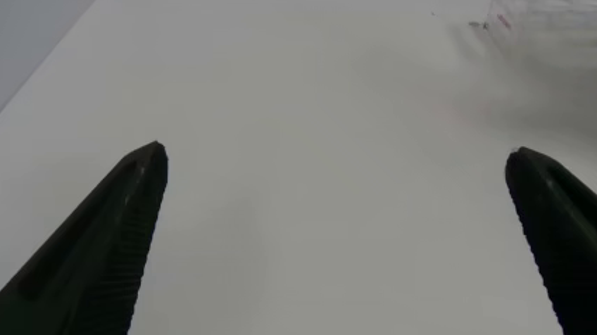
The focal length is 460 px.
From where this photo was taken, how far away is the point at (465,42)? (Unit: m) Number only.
0.472
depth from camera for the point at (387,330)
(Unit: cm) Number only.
24.0
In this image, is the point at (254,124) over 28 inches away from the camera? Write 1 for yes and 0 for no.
0
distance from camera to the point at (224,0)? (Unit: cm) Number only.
56.4
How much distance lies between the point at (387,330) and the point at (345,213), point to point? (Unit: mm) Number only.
85
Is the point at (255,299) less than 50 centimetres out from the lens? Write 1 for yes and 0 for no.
1
